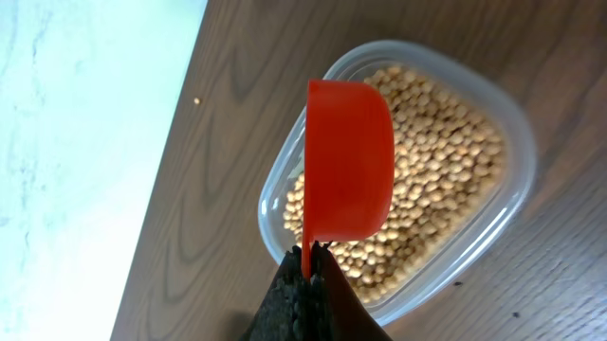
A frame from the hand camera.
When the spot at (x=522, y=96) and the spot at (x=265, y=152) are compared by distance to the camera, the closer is the spot at (x=522, y=96).
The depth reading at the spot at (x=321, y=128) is 9.4 centimeters.
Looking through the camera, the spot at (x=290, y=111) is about 28.4 centimeters away.
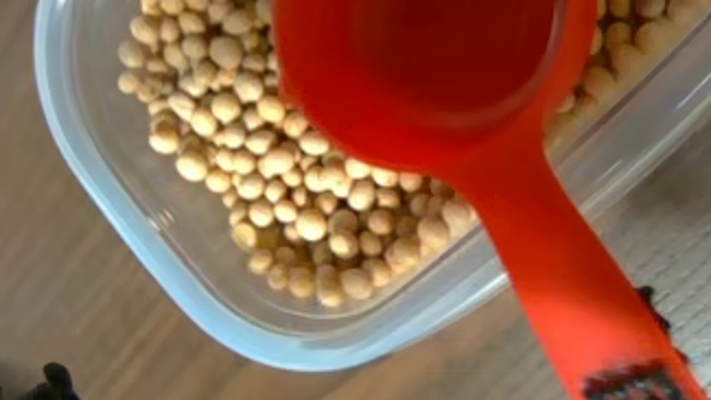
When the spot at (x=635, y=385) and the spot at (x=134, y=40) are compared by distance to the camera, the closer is the spot at (x=635, y=385).
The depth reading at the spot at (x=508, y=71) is 14.5 centimeters.
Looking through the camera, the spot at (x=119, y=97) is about 17.5 centimeters away.
